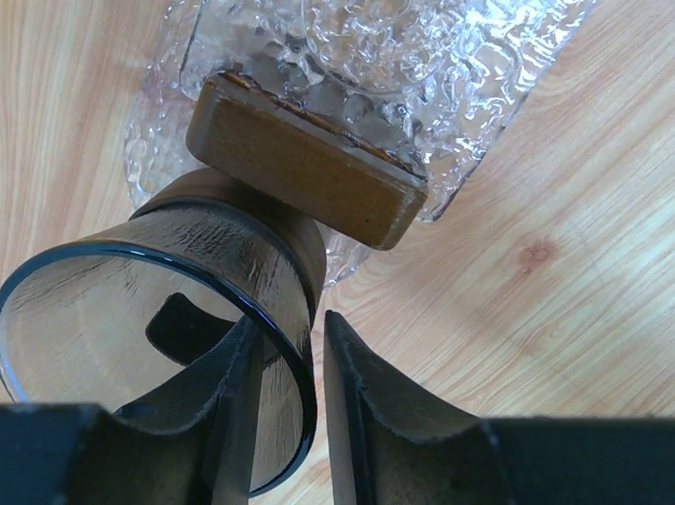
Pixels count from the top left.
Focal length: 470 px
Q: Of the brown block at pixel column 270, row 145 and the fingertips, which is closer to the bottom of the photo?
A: the fingertips
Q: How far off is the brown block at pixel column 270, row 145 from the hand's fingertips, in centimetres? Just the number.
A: 6.1
